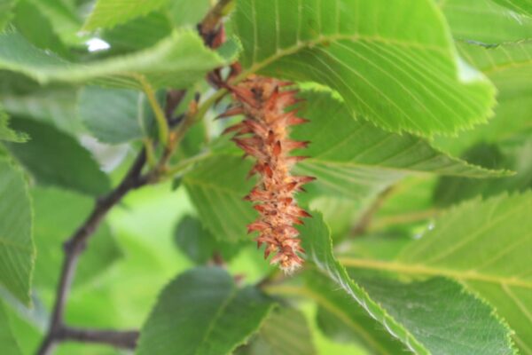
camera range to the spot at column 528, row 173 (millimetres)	359
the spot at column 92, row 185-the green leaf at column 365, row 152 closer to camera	green leaf at column 365, row 152
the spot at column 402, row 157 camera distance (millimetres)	296
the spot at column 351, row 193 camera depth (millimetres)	336
